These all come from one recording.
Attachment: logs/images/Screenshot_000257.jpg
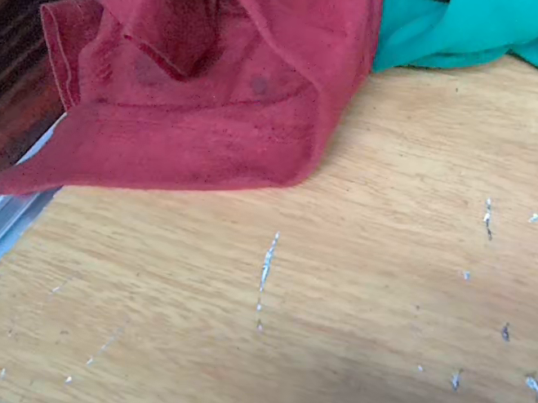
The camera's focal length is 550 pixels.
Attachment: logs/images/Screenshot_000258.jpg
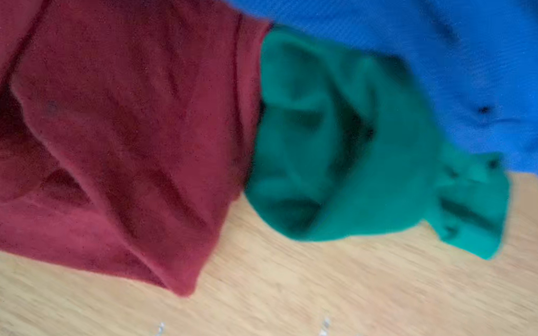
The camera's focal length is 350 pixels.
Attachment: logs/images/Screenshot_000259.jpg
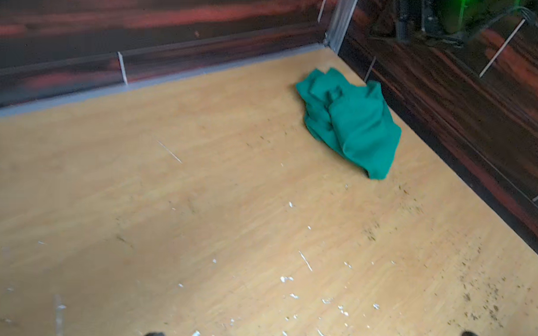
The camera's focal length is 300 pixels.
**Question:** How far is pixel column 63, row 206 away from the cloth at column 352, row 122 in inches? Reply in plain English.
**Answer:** The direct distance between pixel column 63, row 206 and the cloth at column 352, row 122 works out to 17.7 inches.

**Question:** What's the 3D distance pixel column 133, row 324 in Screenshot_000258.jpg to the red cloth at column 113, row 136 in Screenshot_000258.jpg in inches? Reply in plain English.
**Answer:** The actual distance between pixel column 133, row 324 in Screenshot_000258.jpg and the red cloth at column 113, row 136 in Screenshot_000258.jpg is close to 3.8 inches.

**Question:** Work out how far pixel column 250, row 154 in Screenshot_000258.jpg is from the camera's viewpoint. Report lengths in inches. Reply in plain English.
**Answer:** Looking through the camera, pixel column 250, row 154 in Screenshot_000258.jpg is about 6.3 inches away.

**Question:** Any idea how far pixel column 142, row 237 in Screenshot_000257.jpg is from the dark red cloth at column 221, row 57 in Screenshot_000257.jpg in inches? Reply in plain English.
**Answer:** From pixel column 142, row 237 in Screenshot_000257.jpg to the dark red cloth at column 221, row 57 in Screenshot_000257.jpg it is 3.4 inches.

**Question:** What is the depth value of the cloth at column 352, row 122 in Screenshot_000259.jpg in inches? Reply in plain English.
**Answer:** The depth of the cloth at column 352, row 122 in Screenshot_000259.jpg is 21.1 inches.

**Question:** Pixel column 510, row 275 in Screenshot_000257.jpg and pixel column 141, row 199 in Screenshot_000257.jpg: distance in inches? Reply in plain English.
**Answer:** Straight-line distance, pixel column 510, row 275 in Screenshot_000257.jpg to pixel column 141, row 199 in Screenshot_000257.jpg: 6.1 inches.

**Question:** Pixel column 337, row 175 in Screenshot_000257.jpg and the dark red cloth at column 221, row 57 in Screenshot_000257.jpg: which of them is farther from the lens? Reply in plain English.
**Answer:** Of pixel column 337, row 175 in Screenshot_000257.jpg and the dark red cloth at column 221, row 57 in Screenshot_000257.jpg, the more distant from the viewpoint is the dark red cloth at column 221, row 57 in Screenshot_000257.jpg.

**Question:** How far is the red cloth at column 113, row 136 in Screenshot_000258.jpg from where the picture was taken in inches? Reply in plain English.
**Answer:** The depth at the red cloth at column 113, row 136 in Screenshot_000258.jpg is 5.7 inches.

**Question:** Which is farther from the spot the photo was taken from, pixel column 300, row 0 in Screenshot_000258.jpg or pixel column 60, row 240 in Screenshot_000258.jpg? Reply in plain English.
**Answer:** Of the two, pixel column 300, row 0 in Screenshot_000258.jpg and pixel column 60, row 240 in Screenshot_000258.jpg, the farther is pixel column 60, row 240 in Screenshot_000258.jpg.

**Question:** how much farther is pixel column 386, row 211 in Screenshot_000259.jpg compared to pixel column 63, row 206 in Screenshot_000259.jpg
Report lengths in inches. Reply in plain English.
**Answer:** The depth of pixel column 386, row 211 in Screenshot_000259.jpg minus the depth of pixel column 63, row 206 in Screenshot_000259.jpg comes out to 4.0 inches.

